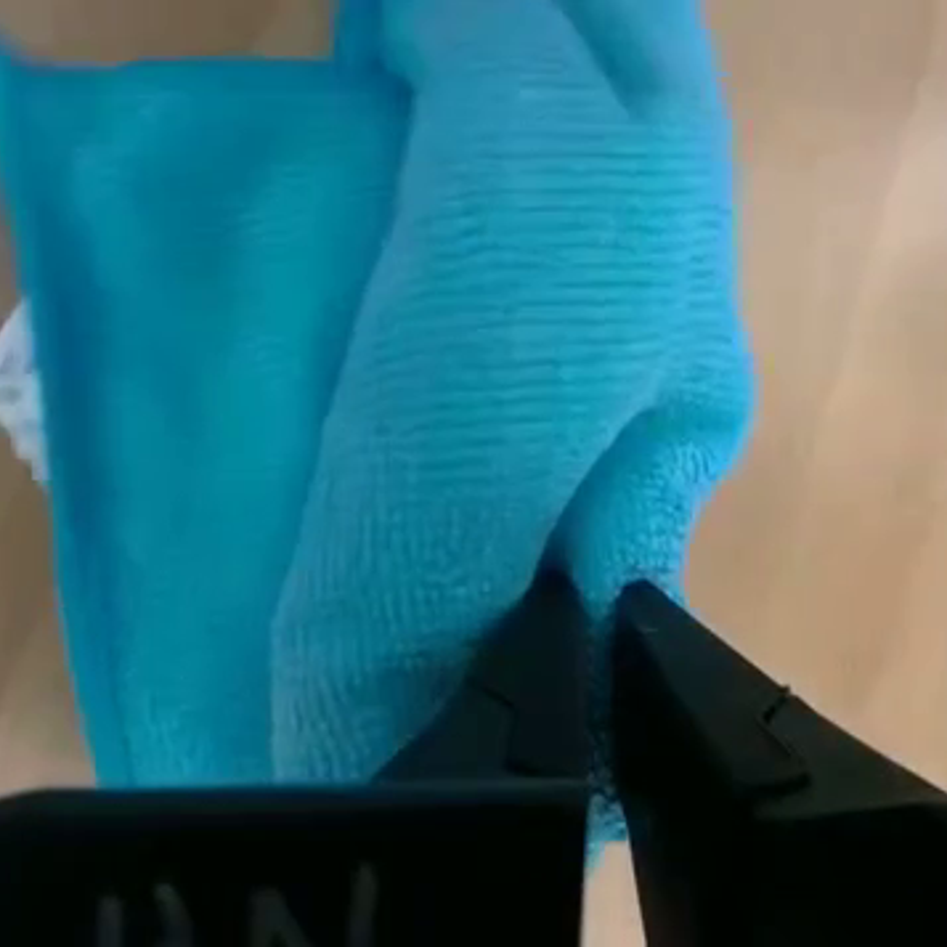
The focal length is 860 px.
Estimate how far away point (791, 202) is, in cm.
19.1
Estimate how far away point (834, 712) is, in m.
0.211
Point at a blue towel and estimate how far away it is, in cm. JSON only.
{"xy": [303, 338], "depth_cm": 12.6}
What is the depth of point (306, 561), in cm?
9.8
